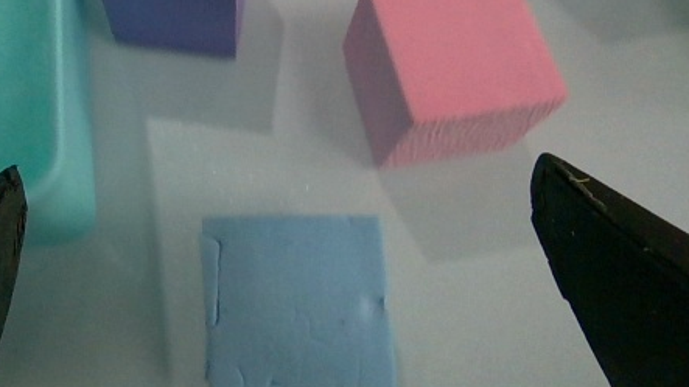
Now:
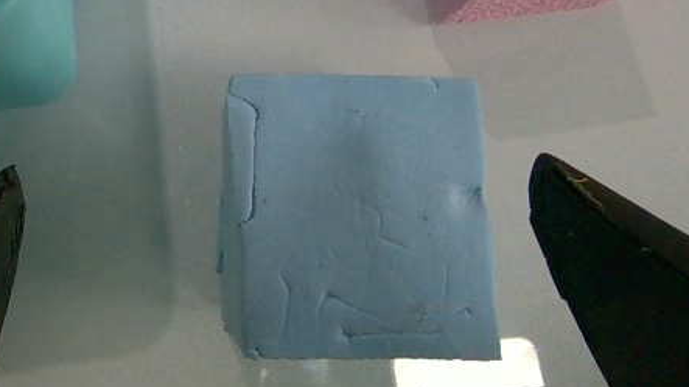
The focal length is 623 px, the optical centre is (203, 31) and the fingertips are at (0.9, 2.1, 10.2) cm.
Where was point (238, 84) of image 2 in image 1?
[207, 226]
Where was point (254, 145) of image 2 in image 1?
[218, 269]
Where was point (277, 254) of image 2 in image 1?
[235, 351]
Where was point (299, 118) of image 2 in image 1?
[250, 249]
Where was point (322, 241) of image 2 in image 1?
[267, 341]
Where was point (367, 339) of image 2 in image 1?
out of view
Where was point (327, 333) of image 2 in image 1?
out of view
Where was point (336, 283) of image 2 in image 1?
[278, 373]
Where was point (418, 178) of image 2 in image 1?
[337, 291]
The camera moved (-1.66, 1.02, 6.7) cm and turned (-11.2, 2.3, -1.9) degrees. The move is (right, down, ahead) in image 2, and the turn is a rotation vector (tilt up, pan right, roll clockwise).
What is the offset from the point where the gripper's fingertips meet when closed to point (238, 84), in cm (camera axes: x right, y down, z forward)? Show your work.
In image 1: (207, 226)
Lens distortion: small
With the camera's turn undone = (207, 226) rotated by (11.2, -2.3, 1.9) degrees = (178, 98)
Disparity in x = 178 - 238 = -60 px
Pixels from centre = 178 - 203 = -25 px
Depth = (focal length * move right - pixels from centre * move ahead) / disparity = (623 * (-1.66) - (-25) * 6.7) / (-60) = (-1034.18 - (-167.5)) / (-60) = -866.68 / (-60) = 14.4 cm
Right of the camera = (x - centre x) * depth / focal length = (238 - 203) * 14.4 / 623 = 0.8 cm
Down from the camera = (y - centre y) * depth / focal length = (84 - 31) * 14.4 / 623 = 1.2 cm
Offset = (right, down, depth) - fingertips = (0.8, 1.2, 14.4) - (0.9, 2.1, 10.2) = (-0.1, -0.9, 4.2) cm
Between the fingers? no
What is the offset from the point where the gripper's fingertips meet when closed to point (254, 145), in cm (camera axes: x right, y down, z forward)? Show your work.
In image 1: (218, 269)
Lens distortion: small
With the camera's turn undone = (218, 269) rotated by (11.2, -2.3, 1.9) degrees = (187, 138)
Disparity in x = 187 - 254 = -67 px
Pixels from centre = 187 - 203 = -16 px
Depth = (focal length * move right - pixels from centre * move ahead) / disparity = (623 * (-1.66) - (-16) * 6.7) / (-67) = (-1034.18 - (-107.2)) / (-67) = -926.98 / (-67) = 13.8 cm
Right of the camera = (x - centre x) * depth / focal length = (254 - 203) * 13.8 / 623 = 1.1 cm
Down from the camera = (y - centre y) * depth / focal length = (145 - 31) * 13.8 / 623 = 2.5 cm
Offset = (right, down, depth) - fingertips = (1.1, 2.5, 13.8) - (0.9, 2.1, 10.2) = (0.2, 0.4, 3.6) cm
Between the fingers? no
